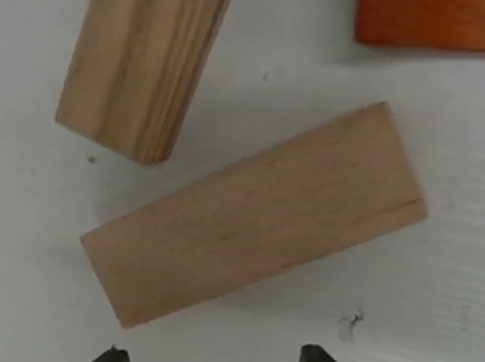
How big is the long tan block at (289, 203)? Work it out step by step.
True span ≈ 8.8 cm
Edges: (99, 277), (406, 158)
Span in pixels = sqrt((406 - 99)^2 + (277 - 158)^2) = 329 px
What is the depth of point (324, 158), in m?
0.155
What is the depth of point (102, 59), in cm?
16.2
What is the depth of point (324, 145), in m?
0.154
